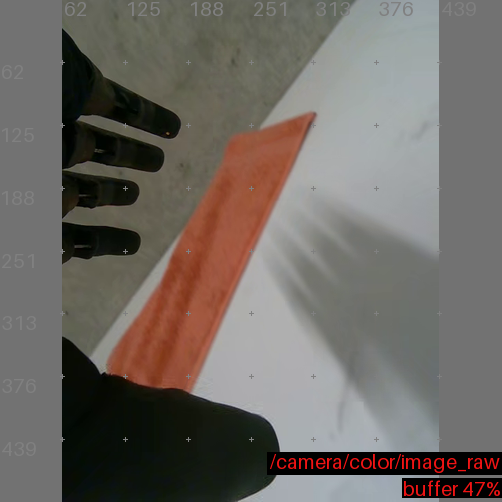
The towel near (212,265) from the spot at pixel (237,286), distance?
about 74 mm

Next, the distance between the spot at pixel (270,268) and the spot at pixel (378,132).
about 168 mm

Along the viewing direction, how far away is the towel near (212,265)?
about 417 mm

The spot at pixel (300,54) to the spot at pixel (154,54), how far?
about 257 mm

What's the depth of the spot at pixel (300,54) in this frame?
about 556 mm

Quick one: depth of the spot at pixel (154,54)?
about 503 mm

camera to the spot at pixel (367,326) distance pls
about 203 mm

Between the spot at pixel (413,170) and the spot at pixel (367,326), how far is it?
about 125 mm

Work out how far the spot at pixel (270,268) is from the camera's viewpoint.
about 322 mm

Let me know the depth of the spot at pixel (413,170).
about 235 mm

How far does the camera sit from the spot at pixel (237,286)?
about 356 mm

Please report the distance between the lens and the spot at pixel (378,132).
about 291 mm

